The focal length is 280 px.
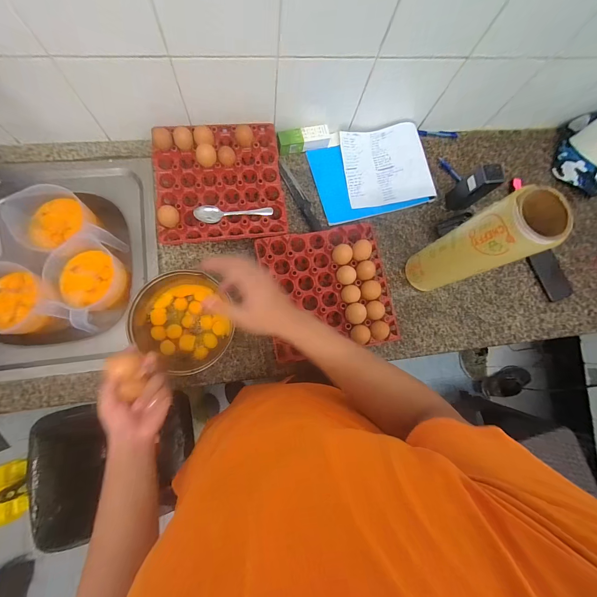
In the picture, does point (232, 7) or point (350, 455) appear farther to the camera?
point (232, 7)

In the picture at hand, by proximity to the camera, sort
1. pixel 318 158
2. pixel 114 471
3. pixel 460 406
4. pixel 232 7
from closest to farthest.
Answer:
pixel 114 471
pixel 232 7
pixel 318 158
pixel 460 406

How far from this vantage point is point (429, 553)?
0.167m

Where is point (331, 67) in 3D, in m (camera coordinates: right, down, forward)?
(0.067, -0.480, 0.593)

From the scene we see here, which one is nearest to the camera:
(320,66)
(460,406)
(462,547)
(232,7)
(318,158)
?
(462,547)

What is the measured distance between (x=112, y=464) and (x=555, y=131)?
1.330 m

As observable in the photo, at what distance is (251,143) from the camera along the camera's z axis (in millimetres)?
654

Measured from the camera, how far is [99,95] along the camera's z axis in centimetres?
58.2

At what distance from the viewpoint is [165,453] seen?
754 mm

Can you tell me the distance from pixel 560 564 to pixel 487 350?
5.584 ft

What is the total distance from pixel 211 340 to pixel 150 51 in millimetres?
551

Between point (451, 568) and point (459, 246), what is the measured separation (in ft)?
1.600

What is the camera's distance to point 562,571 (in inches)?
5.90

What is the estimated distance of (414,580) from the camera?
0.508 feet

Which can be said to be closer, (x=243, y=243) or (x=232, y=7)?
(x=232, y=7)

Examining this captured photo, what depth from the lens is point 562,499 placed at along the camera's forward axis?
7.89 inches

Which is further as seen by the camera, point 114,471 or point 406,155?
point 406,155

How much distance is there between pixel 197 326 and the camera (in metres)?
0.579

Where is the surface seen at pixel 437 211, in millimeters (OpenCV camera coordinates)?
(373, -232, 761)

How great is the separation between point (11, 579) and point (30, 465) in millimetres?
957

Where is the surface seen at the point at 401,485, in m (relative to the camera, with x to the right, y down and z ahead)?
(0.078, 0.143, 0.208)

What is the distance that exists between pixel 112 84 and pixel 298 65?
0.384 meters

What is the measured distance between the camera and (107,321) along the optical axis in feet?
2.182
